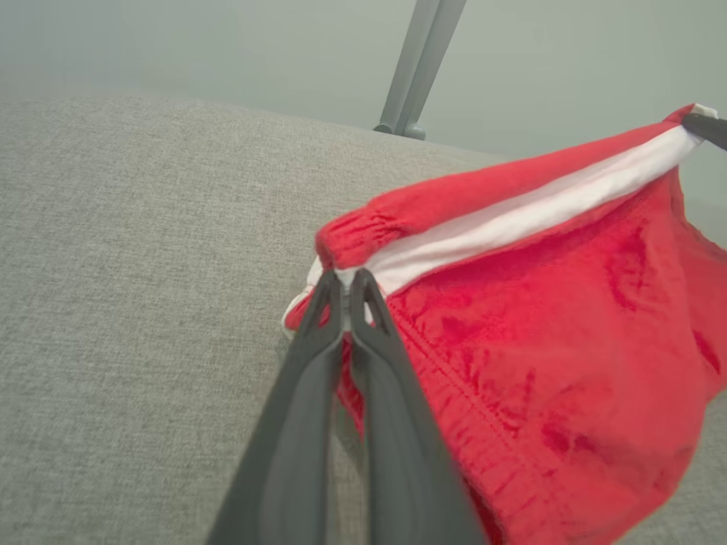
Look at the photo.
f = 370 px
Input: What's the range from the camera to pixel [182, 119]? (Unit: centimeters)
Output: 24.5 cm
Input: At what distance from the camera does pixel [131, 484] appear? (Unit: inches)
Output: 4.3 in
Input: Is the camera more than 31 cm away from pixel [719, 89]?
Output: yep
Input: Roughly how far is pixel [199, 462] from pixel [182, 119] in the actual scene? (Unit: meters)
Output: 0.225 m
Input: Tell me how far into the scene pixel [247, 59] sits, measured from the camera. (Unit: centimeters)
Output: 51.2 cm
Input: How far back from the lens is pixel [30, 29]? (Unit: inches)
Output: 17.3 in
